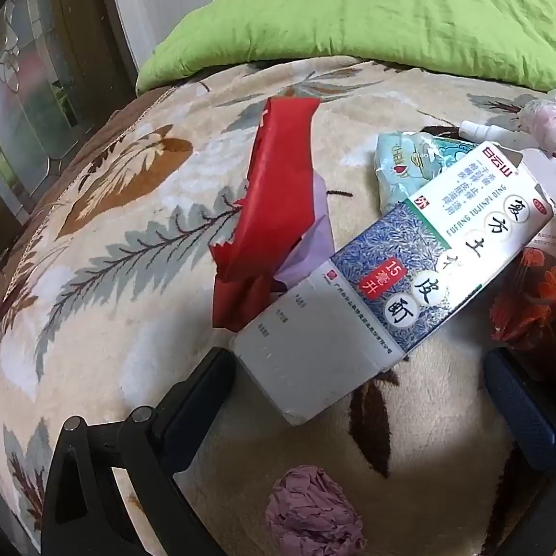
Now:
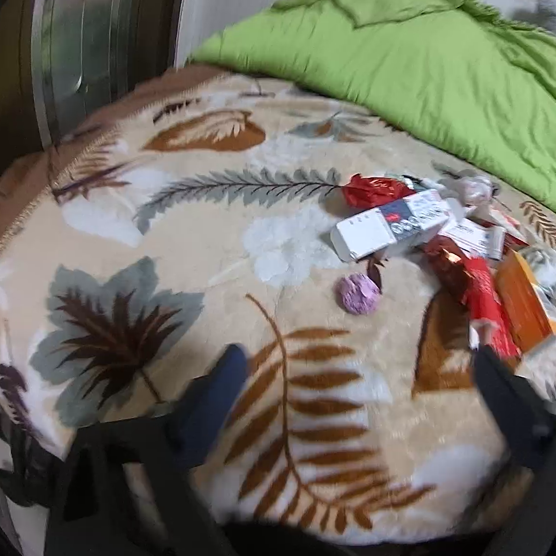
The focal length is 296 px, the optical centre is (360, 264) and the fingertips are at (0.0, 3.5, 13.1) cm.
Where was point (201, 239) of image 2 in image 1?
[76, 385]
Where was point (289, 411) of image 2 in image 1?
out of view
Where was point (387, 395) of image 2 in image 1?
out of view
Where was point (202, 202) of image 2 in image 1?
[89, 308]
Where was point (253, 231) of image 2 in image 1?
[135, 357]
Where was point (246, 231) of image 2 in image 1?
[126, 358]
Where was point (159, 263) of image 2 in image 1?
[50, 429]
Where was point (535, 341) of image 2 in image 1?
out of view
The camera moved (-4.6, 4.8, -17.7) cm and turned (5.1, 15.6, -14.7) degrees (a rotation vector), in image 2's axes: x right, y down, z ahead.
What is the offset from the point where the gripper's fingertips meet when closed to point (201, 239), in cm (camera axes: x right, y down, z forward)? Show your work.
Same point in image 1: (76, 385)
Lens distortion: too large to triangulate
Depth by eye ≈ 21.8 cm
Right of the camera ≈ -13.2 cm
Down from the camera ≈ -2.0 cm
Offset = (right, down, depth) - fingertips = (-13.2, -2.0, 21.8) - (0.0, 3.5, 13.1) = (-13.2, -5.5, 8.7) cm
Between the fingers? no
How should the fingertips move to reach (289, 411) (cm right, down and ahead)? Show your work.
Same point in image 1: out of view, so can't triangulate
Depth by eye ≈ 16.1 cm
Right of the camera ≈ -4.4 cm
Down from the camera ≈ 9.0 cm
Offset = (right, down, depth) - fingertips = (-4.4, 9.0, 16.1) - (0.0, 3.5, 13.1) = (-4.4, 5.5, 3.0) cm
Between the fingers? no
